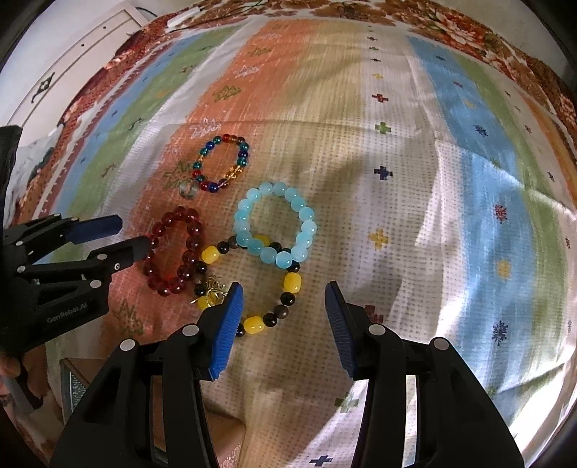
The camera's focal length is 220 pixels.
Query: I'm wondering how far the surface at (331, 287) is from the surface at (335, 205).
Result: 0.076 metres
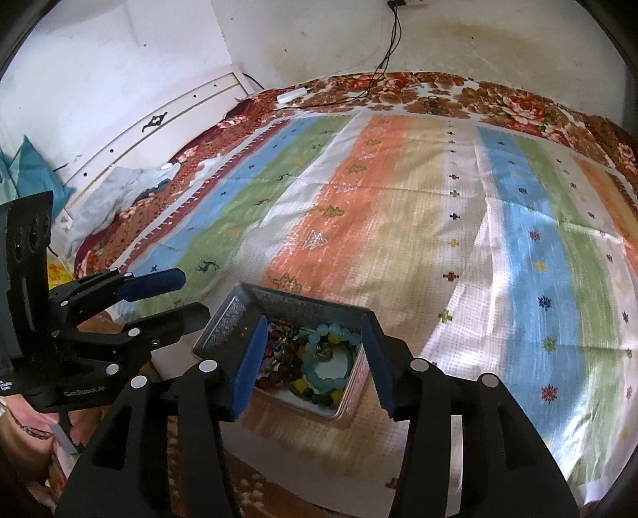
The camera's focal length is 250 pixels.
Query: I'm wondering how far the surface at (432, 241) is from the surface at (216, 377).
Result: 0.301 metres
